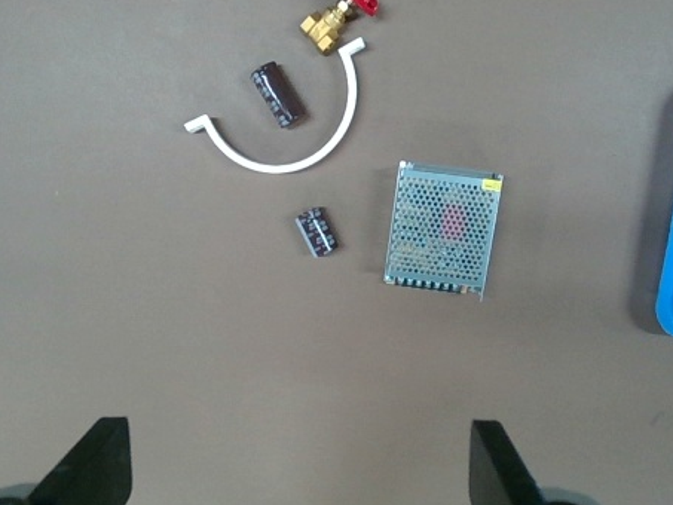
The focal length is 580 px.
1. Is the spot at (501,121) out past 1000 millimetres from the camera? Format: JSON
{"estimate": false}
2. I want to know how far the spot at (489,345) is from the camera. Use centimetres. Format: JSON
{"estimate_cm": 63.3}
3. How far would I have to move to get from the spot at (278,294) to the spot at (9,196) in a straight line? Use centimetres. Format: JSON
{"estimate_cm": 31.3}
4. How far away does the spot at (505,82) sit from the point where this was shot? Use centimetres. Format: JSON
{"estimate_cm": 57.5}
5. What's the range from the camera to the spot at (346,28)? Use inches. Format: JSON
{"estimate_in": 22.5}
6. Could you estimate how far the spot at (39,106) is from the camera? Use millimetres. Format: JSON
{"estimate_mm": 601}
